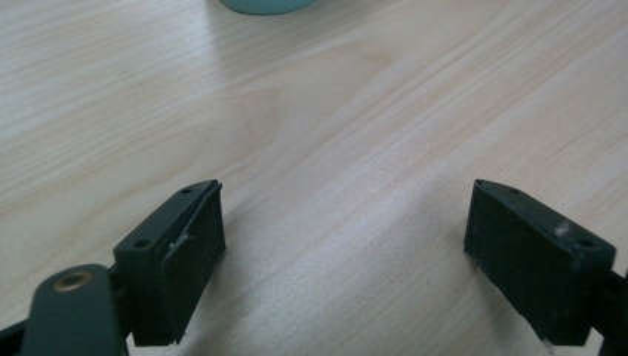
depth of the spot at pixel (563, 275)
From where the picture was taken, the spot at pixel (563, 275) is about 6.1 centimeters away.
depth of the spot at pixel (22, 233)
From where the picture was taken, the spot at pixel (22, 233) is about 10.5 centimeters away.
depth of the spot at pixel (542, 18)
From where the picture was taken, the spot at pixel (542, 18) is about 16.1 centimeters away.
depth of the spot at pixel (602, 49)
From where the picture was taken, the spot at pixel (602, 49) is about 15.0 centimeters away.
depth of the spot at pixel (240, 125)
From where the picture was taken, the spot at pixel (240, 125) is about 12.7 centimeters away.
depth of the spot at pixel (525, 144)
From where the picture was taken, the spot at pixel (525, 144) is about 12.4 centimeters away.
